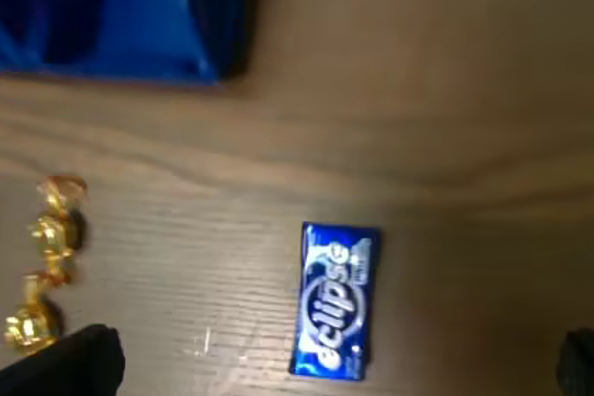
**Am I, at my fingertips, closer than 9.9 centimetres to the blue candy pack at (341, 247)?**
no

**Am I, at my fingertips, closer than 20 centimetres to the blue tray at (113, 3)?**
no

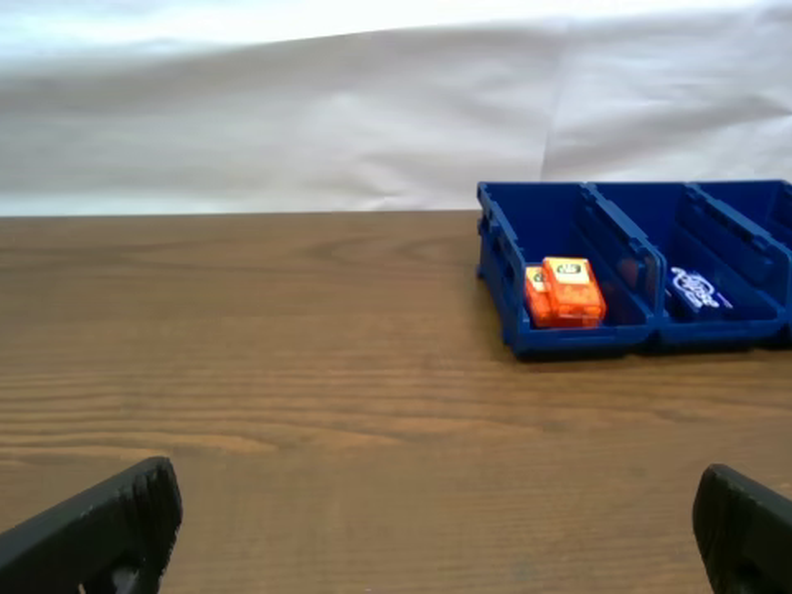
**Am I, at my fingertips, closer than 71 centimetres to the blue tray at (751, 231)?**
yes

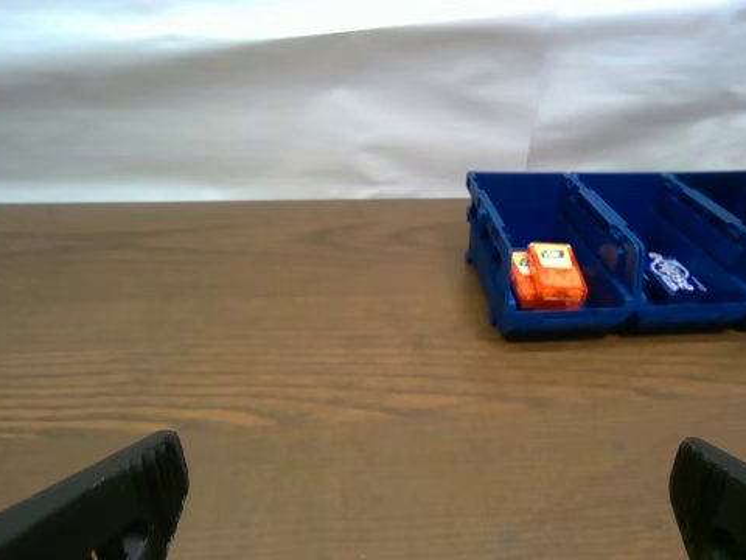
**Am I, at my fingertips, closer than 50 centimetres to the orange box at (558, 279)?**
yes

